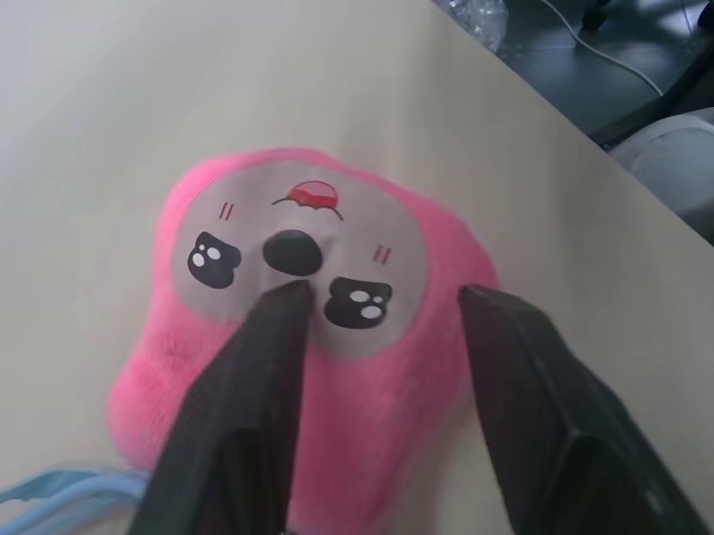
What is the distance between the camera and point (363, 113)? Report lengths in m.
around 0.216 meters

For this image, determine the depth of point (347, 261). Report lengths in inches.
around 4.1 inches

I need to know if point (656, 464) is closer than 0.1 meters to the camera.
yes

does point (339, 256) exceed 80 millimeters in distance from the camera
yes

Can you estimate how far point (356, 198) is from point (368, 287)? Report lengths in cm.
around 2.4 centimeters

